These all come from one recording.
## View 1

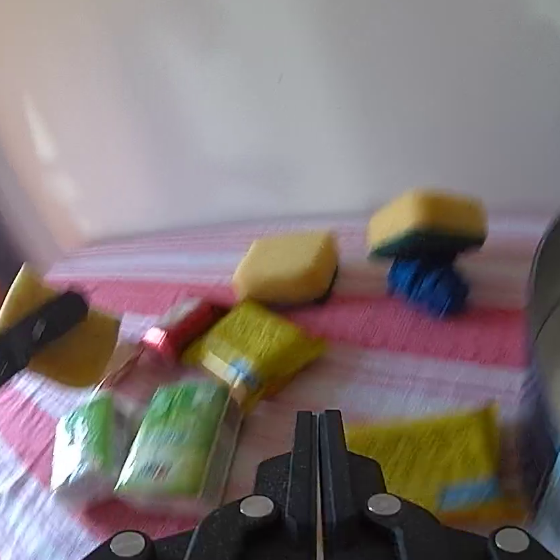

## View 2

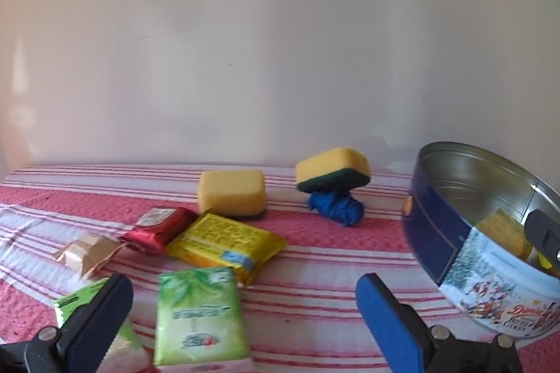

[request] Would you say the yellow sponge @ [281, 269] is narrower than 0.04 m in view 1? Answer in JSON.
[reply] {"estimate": false}
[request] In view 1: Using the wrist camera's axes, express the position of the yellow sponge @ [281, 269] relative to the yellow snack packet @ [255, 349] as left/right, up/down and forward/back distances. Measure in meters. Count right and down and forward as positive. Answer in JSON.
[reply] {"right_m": 0.012, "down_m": -0.049, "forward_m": 0.037}
